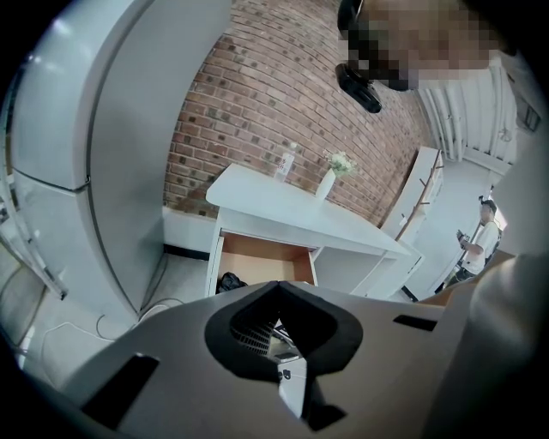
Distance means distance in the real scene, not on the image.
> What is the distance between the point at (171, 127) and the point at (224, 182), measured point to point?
roughly 51.0 cm
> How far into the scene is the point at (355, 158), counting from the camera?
roughly 87.5 cm
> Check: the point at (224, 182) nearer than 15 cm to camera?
no
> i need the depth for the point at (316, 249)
roughly 40.1 cm
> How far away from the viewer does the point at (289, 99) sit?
roughly 58.2 cm
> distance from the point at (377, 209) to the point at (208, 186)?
roughly 167.2 cm
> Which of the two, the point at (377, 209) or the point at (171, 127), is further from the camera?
the point at (377, 209)
